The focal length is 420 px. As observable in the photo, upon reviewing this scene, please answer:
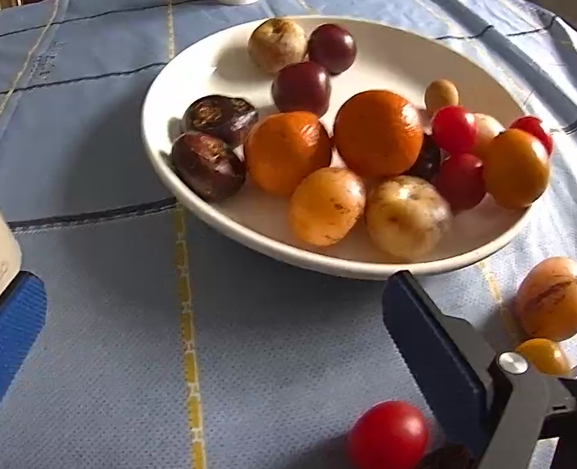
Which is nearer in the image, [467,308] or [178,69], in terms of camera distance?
[467,308]

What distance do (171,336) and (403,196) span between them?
12.3 centimetres

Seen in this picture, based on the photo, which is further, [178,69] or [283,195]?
[178,69]

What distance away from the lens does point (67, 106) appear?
0.938 ft

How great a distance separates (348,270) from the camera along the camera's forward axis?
16.4 centimetres

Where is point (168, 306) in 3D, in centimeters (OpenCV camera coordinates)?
(-5.6, 3.6, 19.1)

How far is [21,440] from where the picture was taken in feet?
0.458

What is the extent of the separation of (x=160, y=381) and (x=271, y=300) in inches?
2.52

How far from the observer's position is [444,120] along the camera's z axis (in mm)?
210

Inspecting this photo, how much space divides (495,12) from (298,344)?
19.64 inches

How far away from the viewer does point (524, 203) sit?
7.27 inches

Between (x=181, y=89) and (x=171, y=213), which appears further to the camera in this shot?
(x=181, y=89)

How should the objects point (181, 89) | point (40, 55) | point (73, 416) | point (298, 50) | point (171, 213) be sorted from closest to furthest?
point (73, 416)
point (171, 213)
point (181, 89)
point (298, 50)
point (40, 55)

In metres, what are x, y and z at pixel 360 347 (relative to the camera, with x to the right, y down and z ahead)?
(0.034, 0.052, 0.184)

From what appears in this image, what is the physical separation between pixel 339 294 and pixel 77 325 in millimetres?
127

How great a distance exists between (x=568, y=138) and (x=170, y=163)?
0.315 m

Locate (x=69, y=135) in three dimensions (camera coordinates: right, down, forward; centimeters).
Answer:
(-15.8, -6.9, 26.4)

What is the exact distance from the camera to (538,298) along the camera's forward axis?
0.175 meters

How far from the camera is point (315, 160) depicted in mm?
196

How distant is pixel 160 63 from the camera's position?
33.1 cm

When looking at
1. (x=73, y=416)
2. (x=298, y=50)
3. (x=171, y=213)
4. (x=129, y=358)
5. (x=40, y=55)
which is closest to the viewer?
(x=73, y=416)

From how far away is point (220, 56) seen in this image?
29.1 centimetres

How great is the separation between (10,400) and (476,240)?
0.235 meters
